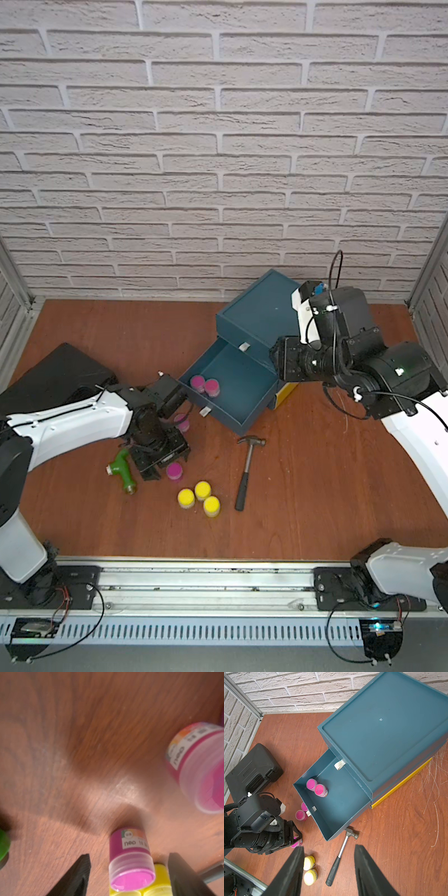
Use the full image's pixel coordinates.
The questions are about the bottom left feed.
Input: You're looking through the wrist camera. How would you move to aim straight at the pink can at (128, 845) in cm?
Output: left 0.2 cm / up 0.6 cm
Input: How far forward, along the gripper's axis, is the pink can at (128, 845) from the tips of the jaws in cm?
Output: 0.5 cm
